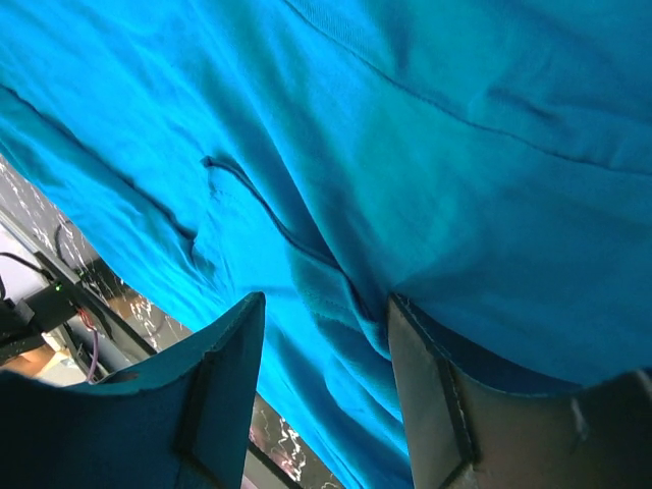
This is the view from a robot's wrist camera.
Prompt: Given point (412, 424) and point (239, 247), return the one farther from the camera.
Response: Point (239, 247)

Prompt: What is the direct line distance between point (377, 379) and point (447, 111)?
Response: About 11 centimeters

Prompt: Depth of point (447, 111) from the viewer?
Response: About 11 centimeters

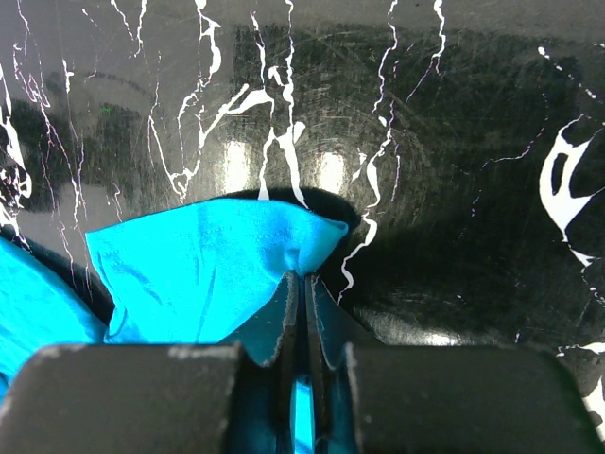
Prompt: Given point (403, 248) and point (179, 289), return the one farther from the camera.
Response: Point (179, 289)

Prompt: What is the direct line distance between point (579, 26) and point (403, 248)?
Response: About 8 centimeters

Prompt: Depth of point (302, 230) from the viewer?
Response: About 14 centimeters

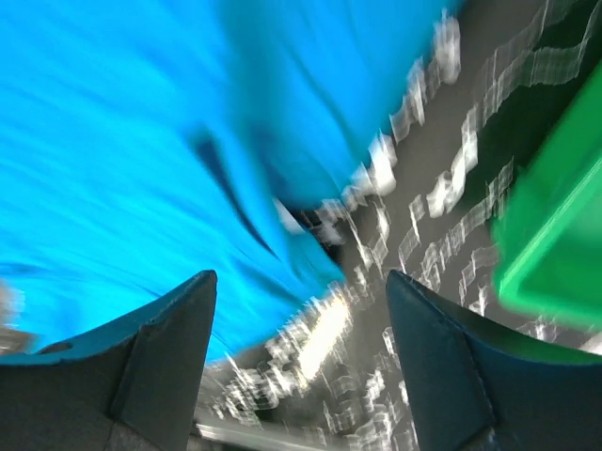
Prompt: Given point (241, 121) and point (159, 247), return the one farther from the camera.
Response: Point (159, 247)

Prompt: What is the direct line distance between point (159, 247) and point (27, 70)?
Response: About 14 centimeters

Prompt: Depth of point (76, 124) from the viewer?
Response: About 24 centimeters

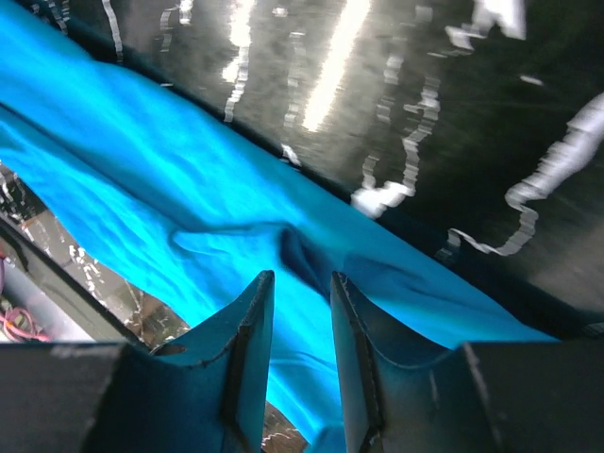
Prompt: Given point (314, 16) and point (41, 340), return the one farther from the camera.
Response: Point (41, 340)

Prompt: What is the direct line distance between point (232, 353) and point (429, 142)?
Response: About 8 centimeters

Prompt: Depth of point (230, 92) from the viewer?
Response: About 15 centimeters

